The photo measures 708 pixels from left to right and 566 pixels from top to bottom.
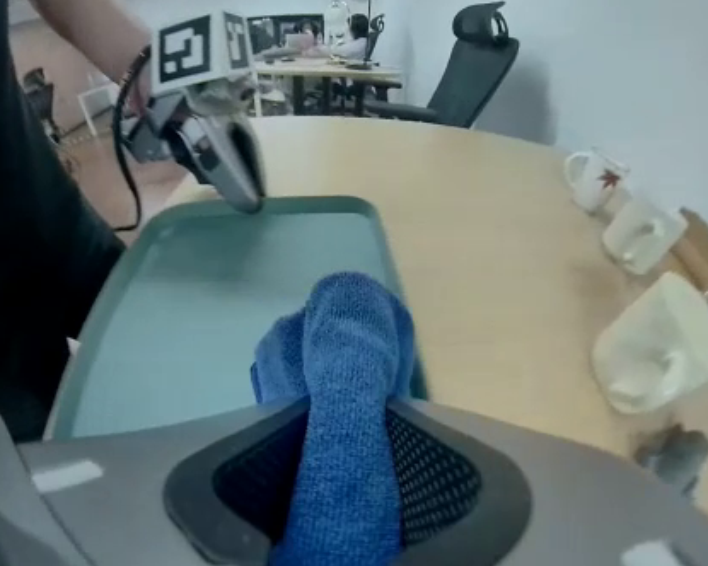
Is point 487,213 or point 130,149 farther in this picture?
point 487,213

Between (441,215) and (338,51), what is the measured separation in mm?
2305

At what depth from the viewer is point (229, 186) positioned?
215 mm

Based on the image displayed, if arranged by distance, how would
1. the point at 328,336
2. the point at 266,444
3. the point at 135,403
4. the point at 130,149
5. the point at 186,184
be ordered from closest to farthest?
the point at 266,444, the point at 328,336, the point at 135,403, the point at 130,149, the point at 186,184

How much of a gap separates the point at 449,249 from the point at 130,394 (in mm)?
295

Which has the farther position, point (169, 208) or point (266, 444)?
point (169, 208)

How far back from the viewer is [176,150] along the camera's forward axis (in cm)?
20.0

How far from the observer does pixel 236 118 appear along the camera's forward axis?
0.22 m

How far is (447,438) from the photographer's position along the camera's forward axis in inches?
2.55

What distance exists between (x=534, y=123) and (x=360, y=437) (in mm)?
1152

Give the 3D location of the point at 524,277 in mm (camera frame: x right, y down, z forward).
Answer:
(172, -5, 230)

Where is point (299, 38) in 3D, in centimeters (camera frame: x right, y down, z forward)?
(-50.8, -222.7, 174.9)

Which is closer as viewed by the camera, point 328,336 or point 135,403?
point 328,336

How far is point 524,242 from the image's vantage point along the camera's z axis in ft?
0.87

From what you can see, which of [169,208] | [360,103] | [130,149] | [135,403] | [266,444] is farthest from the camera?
[360,103]

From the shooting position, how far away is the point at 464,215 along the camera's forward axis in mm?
288

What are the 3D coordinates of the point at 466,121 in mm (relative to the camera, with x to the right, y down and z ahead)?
(401, -571, 769)

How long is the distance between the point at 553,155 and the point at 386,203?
538mm

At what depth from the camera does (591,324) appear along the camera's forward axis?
0.20 metres

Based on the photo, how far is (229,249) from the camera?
0.23 meters

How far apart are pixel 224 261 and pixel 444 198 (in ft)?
0.88

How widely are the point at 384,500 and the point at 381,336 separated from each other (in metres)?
0.07

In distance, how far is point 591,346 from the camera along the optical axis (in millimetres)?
181
